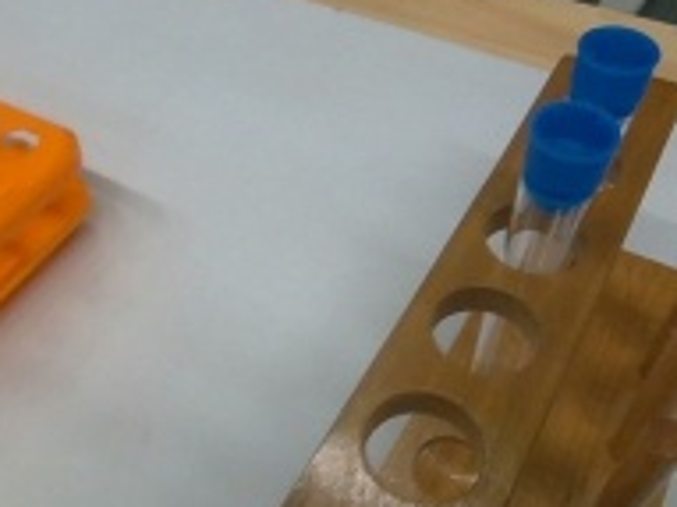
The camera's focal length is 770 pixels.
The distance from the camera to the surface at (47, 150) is 26.1 centimetres.
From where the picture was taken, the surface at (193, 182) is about 32.1 centimetres away.
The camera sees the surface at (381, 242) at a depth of 29.9 centimetres.
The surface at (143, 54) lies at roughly 38.2 centimetres from the camera.
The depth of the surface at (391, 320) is 27.6 centimetres.
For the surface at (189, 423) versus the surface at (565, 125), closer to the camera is the surface at (565, 125).
